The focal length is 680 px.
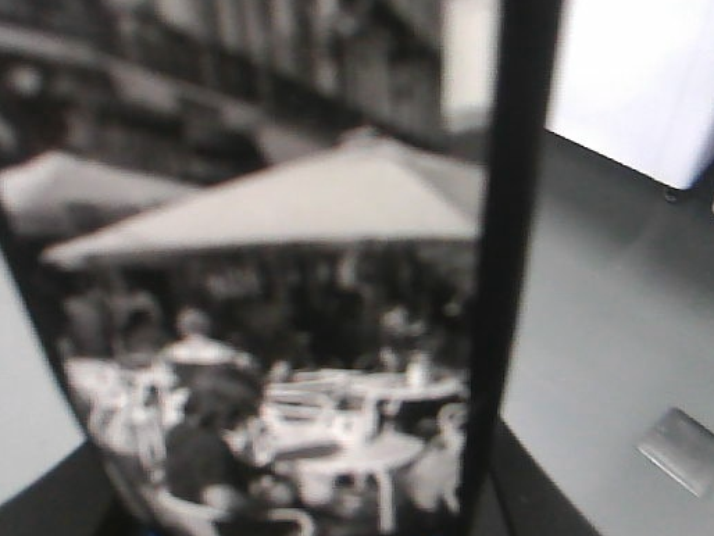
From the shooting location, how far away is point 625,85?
1364 millimetres

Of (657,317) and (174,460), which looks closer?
(174,460)

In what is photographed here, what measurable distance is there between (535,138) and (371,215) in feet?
0.055

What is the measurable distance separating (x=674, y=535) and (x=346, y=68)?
1240mm

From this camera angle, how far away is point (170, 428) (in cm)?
7.0

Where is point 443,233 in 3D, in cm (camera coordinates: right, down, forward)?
(0.8, -0.3, 6.6)

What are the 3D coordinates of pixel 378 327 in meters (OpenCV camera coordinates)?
(0.002, 0.006, 0.067)

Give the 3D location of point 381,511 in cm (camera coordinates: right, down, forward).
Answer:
(0.2, 2.6, 7.5)

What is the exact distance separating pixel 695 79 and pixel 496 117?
1.385 m

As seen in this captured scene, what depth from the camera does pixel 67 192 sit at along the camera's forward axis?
6.1 cm

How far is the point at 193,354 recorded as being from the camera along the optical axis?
2.64 inches

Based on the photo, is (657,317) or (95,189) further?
(657,317)

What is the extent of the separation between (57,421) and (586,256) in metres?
1.128

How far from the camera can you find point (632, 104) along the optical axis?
138.3cm

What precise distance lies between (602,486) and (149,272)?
123.7 cm

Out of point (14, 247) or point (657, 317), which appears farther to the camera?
point (657, 317)

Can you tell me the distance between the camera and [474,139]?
0.063 m

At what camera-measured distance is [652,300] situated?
4.627 feet

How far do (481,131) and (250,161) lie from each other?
0.069 feet

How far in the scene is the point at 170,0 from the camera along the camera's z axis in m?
0.054

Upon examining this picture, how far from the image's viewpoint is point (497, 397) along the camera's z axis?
80mm
